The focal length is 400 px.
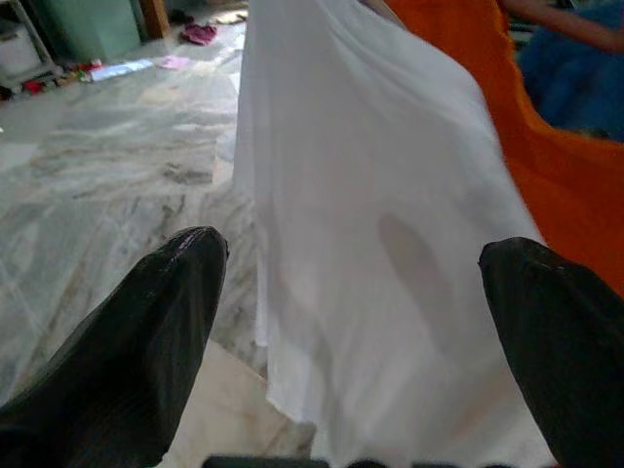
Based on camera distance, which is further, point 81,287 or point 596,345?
point 81,287

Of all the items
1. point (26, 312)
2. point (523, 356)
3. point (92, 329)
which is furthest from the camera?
point (26, 312)

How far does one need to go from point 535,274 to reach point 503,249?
0.052 ft

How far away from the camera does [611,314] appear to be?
0.065 meters

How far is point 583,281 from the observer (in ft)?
0.241

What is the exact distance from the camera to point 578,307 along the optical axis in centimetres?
6.8

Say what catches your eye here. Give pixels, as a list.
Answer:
- white shirt [371,196]

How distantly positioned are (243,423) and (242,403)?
0.134ft

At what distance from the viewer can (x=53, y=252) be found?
3.624ft

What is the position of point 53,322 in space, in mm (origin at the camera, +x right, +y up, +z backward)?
(-621, -221, -956)

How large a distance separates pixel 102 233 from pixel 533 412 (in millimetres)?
1252

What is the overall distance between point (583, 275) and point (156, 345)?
0.256 ft

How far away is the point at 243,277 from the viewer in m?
1.036

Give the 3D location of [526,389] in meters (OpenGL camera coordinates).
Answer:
(0.046, -0.034, -0.084)

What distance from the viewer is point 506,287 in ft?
0.297

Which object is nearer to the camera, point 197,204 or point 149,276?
point 149,276

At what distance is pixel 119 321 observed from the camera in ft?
0.200

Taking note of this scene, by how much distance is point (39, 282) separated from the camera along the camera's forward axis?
1.037 meters
